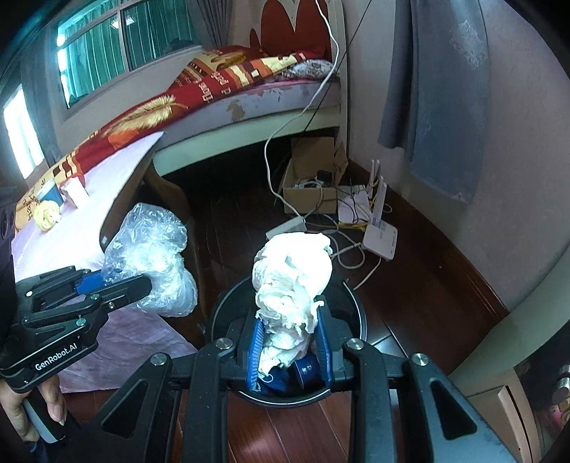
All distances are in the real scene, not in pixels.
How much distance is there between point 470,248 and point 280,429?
0.72 m

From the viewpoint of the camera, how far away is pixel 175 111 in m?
0.54

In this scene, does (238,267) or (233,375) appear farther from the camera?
(238,267)

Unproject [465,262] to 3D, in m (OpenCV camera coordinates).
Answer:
(0.562, 0.052, 0.523)

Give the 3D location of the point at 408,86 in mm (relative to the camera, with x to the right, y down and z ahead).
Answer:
(281, -371, 349)

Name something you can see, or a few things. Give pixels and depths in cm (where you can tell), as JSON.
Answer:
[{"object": "pink-covered table", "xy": [86, 221]}, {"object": "round black trash bin", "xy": [358, 313], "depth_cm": 30.1}, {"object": "dark wood floor", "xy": [420, 285], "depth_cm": 57.3}, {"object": "small carton", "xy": [75, 192]}, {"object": "white router", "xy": [379, 232], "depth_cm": 67.7}, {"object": "cardboard box", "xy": [314, 192], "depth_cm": 76.7}]

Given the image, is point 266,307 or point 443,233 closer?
point 266,307

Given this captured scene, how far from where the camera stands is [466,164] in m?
0.29

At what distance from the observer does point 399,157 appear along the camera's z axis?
2.184 ft

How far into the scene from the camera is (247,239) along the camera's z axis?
0.78m

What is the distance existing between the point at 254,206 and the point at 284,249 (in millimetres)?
822

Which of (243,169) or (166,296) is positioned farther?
(243,169)

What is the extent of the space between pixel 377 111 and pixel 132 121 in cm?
86.8

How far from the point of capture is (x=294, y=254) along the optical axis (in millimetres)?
114

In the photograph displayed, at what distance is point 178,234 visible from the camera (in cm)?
16.0

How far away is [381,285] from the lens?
23.48 inches

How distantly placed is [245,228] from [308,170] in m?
0.39

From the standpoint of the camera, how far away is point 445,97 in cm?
26.0
